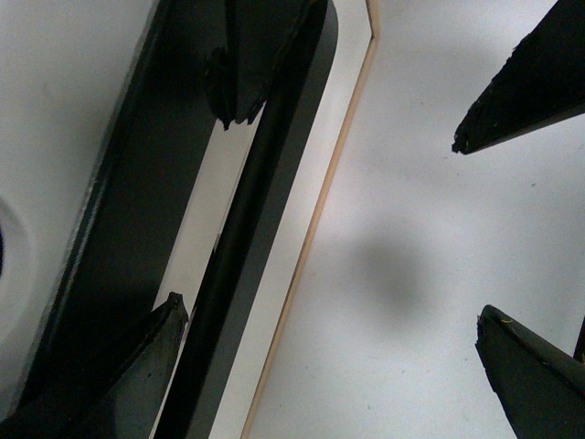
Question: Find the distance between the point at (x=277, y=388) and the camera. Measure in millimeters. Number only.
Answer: 234

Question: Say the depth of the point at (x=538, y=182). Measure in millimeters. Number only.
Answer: 199

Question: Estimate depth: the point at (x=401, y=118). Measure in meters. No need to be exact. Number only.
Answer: 0.23

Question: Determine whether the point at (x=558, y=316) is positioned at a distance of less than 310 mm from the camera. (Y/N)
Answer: Y

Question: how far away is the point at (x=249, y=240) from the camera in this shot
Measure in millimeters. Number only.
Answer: 81

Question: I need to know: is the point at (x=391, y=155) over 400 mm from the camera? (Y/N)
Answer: N

